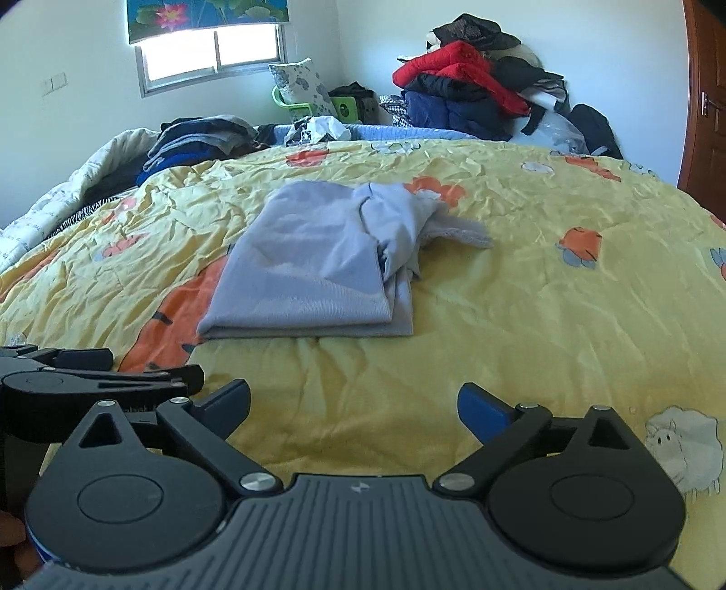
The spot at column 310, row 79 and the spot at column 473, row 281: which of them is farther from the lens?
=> the spot at column 310, row 79
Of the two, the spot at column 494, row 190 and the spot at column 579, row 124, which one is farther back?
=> the spot at column 579, row 124
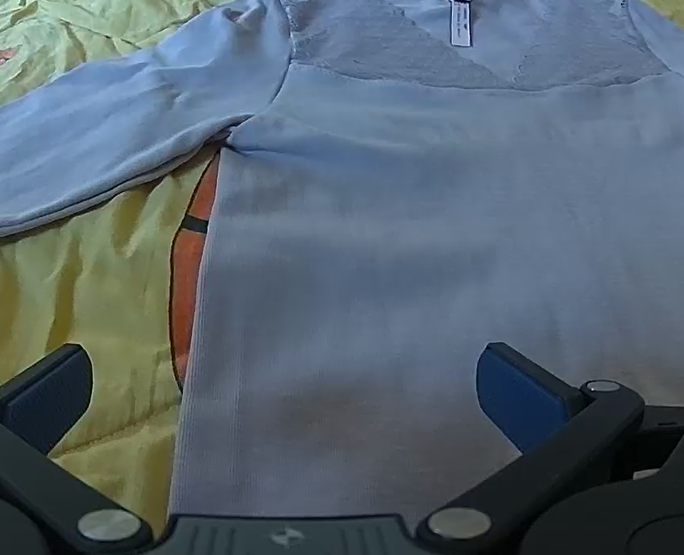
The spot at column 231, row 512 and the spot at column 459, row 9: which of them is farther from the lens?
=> the spot at column 459, row 9
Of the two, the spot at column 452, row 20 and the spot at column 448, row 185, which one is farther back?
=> the spot at column 452, row 20
